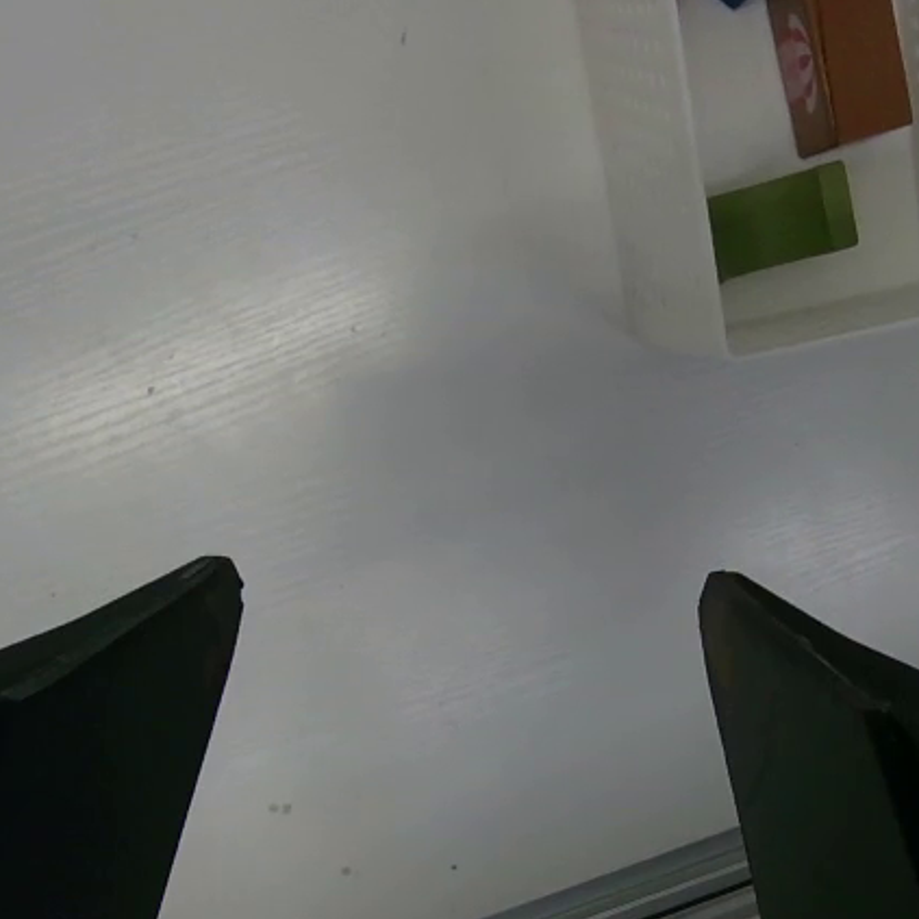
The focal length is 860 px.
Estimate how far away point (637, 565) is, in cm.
34.8
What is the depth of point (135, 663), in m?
0.11
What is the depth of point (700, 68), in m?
0.31
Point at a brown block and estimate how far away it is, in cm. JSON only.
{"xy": [831, 11], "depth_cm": 28.1}
